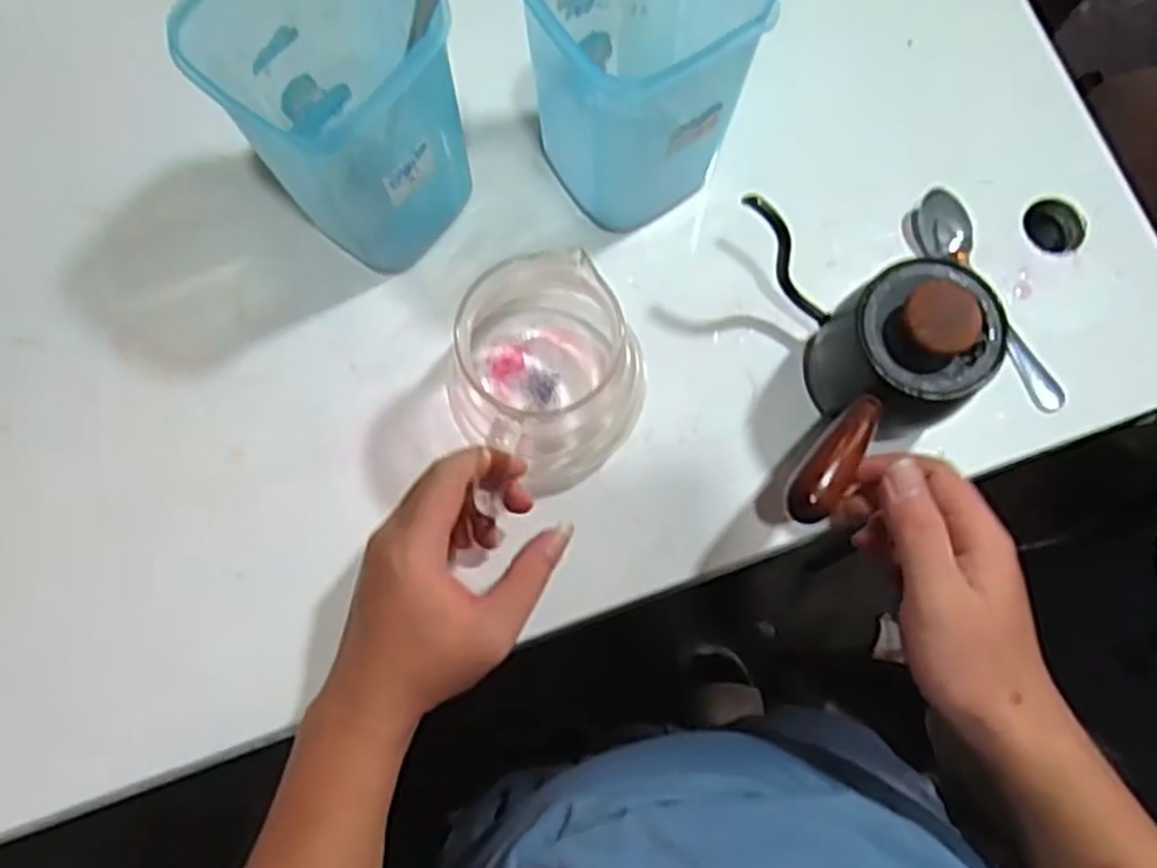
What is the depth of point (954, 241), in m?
0.461
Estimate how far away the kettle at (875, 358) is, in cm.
41.8
